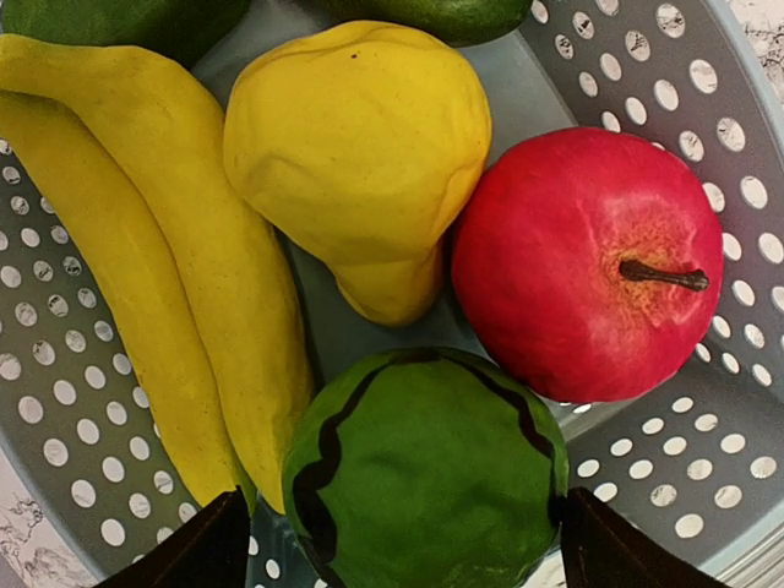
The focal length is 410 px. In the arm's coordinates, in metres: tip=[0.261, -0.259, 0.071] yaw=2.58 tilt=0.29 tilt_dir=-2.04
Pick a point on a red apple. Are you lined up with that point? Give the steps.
Red apple: at (589, 262)
Where the gripper would land: (403, 517)
Error right in the picture ≈ 0.039 m
Error up in the picture ≈ 0.061 m
Picture right, in the arm's axes = (cos(yaw), sin(yaw)) = (cos(2.58), sin(2.58)) = (-0.846, 0.533)
Picture up, in the arm's axes = (-sin(yaw), cos(yaw)) = (-0.533, -0.846)
Move = error right · picture right + error up · picture up = 0.039 · (-0.846, 0.533) + 0.061 · (-0.533, -0.846) = (-0.066, -0.031) m
New position = tip + move = (0.261, -0.259) + (-0.066, -0.031) = (0.195, -0.290) m
Distance to move = √((-0.066)² + (-0.031)²) = 0.073 m
Lined up (within 0.02 m)? 0.073 ≥ 0.02, so no
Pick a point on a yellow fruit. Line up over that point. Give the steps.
Yellow fruit: at (358, 137)
Where the gripper would land: (403, 517)
Error right in the picture ≈ -0.007 m
Error up in the picture ≈ 0.086 m
Picture right, in the arm's axes = (cos(yaw), sin(yaw)) = (cos(2.58), sin(2.58)) = (-0.846, 0.533)
Picture up, in the arm's axes = (-sin(yaw), cos(yaw)) = (-0.533, -0.846)
Move = error right · picture right + error up · picture up = -0.007 · (-0.846, 0.533) + 0.086 · (-0.533, -0.846) = (-0.040, -0.076) m
New position = tip + move = (0.261, -0.259) + (-0.040, -0.076) = (0.221, -0.335) m
Distance to move = √((-0.040)² + (-0.076)²) = 0.086 m
Lined up before the move (within 0.02 m)? 0.086 ≥ 0.02, so no
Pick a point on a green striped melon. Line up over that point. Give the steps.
Green striped melon: at (425, 474)
Where the gripper would land: (403, 517)
Error right in the picture ≈ 0.005 m
Error up in the picture ≈ 0.021 m
Picture right, in the arm's axes = (cos(yaw), sin(yaw)) = (cos(2.58), sin(2.58)) = (-0.846, 0.533)
Picture up, in the arm's axes = (-sin(yaw), cos(yaw)) = (-0.533, -0.846)
Move = error right · picture right + error up · picture up = 0.005 · (-0.846, 0.533) + 0.021 · (-0.533, -0.846) = (-0.015, -0.015) m
New position = tip + move = (0.261, -0.259) + (-0.015, -0.015) = (0.246, -0.274) m
Distance to move = √((-0.015)² + (-0.015)²) = 0.021 m
Lined up before the move (within 0.02 m)? 0.021 ≥ 0.02, so no
